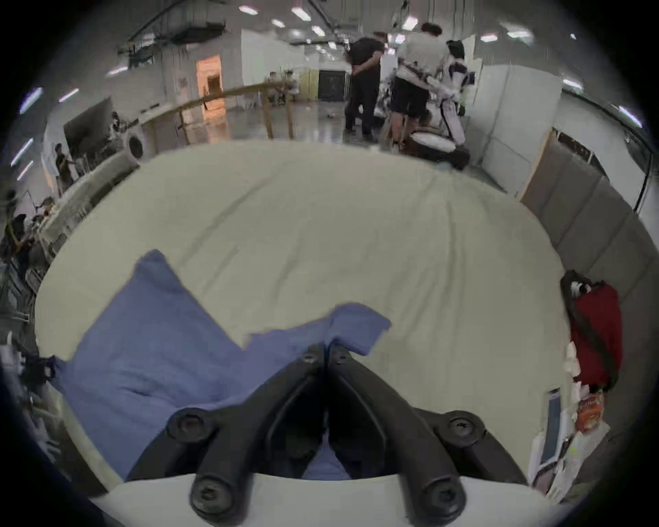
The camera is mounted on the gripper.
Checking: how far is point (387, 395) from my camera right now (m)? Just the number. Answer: 0.063
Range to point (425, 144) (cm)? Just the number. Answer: 159.2
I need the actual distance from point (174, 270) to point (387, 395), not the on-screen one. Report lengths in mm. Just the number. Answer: 347
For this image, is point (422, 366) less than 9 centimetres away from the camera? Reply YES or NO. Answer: NO
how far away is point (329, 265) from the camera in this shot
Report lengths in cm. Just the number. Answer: 28.3
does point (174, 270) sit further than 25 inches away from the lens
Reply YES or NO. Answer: NO
